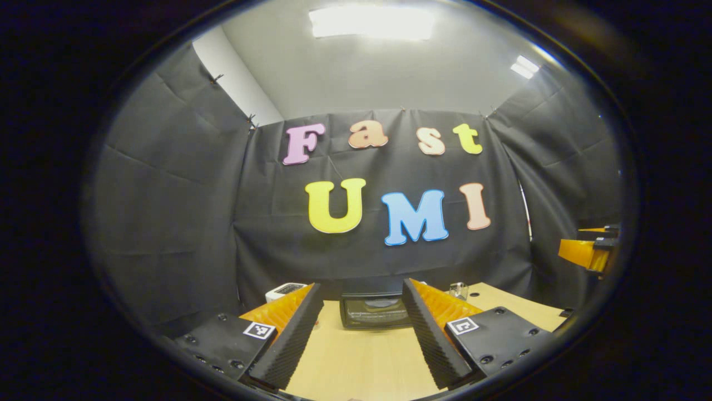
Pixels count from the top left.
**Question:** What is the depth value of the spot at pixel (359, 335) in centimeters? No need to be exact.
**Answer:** The distance from the camera to the spot at pixel (359, 335) is 50 centimeters.

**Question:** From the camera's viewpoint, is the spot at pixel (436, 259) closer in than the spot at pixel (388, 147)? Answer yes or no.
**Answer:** yes

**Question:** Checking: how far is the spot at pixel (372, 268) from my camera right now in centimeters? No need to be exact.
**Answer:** In this image, the depth of the spot at pixel (372, 268) is roughly 90 centimeters.

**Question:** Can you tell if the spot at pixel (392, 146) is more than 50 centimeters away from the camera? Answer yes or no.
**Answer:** yes

